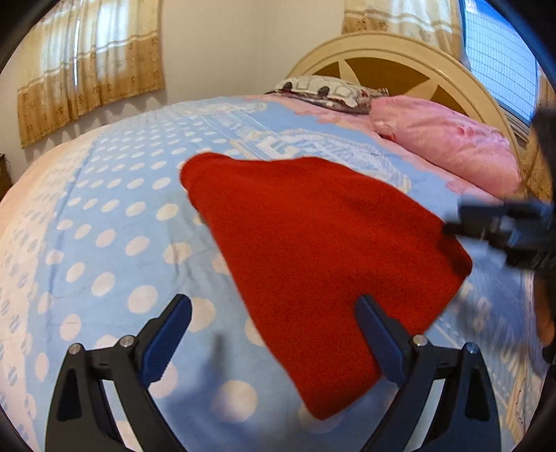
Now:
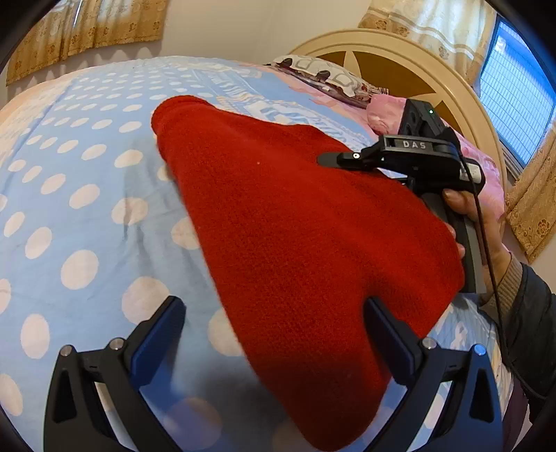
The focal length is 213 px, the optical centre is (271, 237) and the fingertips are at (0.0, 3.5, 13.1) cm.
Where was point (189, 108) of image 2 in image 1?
[209, 165]
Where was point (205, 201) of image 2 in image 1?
[232, 237]
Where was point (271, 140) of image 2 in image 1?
[280, 177]
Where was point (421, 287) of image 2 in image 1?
[420, 282]
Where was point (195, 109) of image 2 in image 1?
[213, 165]
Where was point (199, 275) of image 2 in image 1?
[234, 292]
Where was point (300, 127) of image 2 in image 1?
[305, 159]
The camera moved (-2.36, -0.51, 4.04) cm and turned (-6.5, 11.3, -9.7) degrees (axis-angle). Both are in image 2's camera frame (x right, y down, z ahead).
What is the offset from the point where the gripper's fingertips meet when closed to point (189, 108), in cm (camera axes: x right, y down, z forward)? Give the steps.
Same point in image 1: (209, 165)
Lens distortion: too large to triangulate
Depth by eye ≈ 15.1 cm
Right of the camera ≈ -7.1 cm
Down from the camera ≈ -11.2 cm
From the fingertips = (right, down, depth) - fingertips = (-7.1, -11.2, 15.1) - (0.0, 3.5, 13.1) = (-7.1, -14.7, 2.0) cm
Between the fingers? no
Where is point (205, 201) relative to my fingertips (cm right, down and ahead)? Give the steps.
Same point in image 1: (232, 237)
Lens distortion: too large to triangulate
Depth by eye ≈ 11.3 cm
Right of the camera ≈ -3.7 cm
Down from the camera ≈ -2.0 cm
From the fingertips = (right, down, depth) - fingertips = (-3.7, -2.0, 11.3) - (0.0, 3.5, 13.1) = (-3.7, -5.5, -1.8) cm
Between the fingers? no
